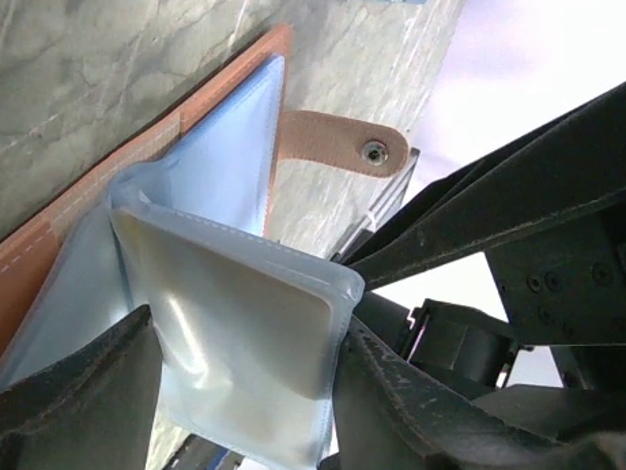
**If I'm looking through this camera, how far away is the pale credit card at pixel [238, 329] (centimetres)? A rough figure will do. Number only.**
14

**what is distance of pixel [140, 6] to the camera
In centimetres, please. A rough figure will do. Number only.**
12

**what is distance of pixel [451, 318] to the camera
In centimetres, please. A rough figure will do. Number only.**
43

